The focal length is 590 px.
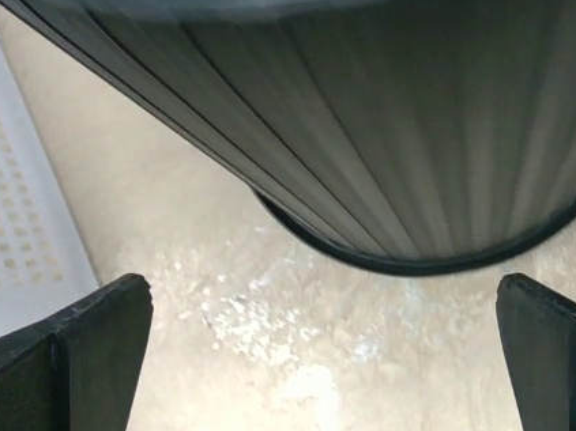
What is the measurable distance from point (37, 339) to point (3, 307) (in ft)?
0.866

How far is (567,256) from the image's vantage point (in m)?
0.305

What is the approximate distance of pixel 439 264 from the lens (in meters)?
0.309

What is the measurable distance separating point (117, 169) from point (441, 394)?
9.62 inches

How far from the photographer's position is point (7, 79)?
419mm

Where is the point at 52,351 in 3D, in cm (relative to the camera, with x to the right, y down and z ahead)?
(-3.9, 2.3, 10.0)

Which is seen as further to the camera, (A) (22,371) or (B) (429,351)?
(B) (429,351)

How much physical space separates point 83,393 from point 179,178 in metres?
0.275

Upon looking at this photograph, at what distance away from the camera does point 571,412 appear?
0.101m

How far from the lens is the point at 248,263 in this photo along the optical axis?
0.358 meters

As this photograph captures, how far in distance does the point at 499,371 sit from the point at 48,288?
0.264 metres

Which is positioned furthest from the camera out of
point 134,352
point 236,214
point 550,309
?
point 236,214

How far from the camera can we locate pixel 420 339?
1.058 feet

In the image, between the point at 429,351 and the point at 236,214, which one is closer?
the point at 429,351

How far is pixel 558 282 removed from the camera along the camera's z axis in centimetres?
30.5

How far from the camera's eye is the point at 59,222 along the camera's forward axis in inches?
15.38

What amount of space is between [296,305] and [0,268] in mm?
168

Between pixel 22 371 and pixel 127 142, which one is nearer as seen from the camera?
pixel 22 371

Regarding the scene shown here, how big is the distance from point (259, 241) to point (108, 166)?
4.58 inches

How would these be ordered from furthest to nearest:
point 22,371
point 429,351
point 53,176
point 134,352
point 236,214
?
point 53,176 → point 236,214 → point 429,351 → point 134,352 → point 22,371

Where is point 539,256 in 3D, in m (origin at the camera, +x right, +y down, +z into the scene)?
(0.136, 0.022, 0.309)

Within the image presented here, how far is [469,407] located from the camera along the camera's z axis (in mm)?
310

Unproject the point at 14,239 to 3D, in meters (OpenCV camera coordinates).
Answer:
(-0.161, 0.015, 0.360)
